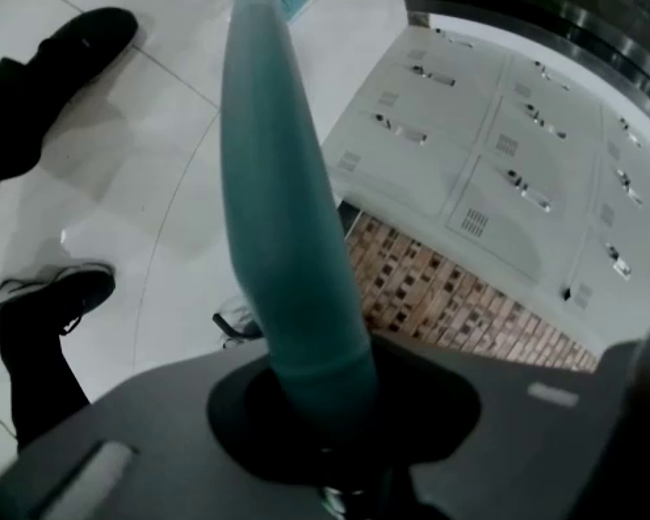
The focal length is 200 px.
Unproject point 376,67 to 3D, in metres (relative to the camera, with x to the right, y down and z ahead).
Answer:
(0.187, -0.722, 0.532)

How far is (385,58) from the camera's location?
0.518 metres

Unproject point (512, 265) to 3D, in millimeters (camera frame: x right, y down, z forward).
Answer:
(481, 27, 391)

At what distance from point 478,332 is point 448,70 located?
1.069m

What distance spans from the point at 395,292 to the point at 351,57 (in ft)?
3.114

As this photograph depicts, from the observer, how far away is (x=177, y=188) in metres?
0.353

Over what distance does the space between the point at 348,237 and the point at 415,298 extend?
1.438 feet

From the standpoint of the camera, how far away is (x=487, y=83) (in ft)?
1.259

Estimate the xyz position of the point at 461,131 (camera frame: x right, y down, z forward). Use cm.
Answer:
(40.3, -37.2, 43.7)

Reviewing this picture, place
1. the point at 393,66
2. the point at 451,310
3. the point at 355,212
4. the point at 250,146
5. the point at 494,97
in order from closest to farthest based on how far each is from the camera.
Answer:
the point at 250,146 < the point at 494,97 < the point at 393,66 < the point at 451,310 < the point at 355,212

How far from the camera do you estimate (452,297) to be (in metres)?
0.783

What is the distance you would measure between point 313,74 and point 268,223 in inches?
23.52

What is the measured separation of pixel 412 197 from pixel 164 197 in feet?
1.983

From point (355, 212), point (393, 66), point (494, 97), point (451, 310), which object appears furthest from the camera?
point (355, 212)

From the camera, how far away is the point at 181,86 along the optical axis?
22.9 cm

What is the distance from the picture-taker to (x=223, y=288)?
64.6 centimetres

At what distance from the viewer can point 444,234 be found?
1.542 ft

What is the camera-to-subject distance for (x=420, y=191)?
49.1cm

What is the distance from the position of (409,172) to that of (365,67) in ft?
1.473

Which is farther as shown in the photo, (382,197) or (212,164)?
(382,197)

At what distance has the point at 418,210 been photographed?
49.4cm

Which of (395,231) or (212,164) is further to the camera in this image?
(395,231)
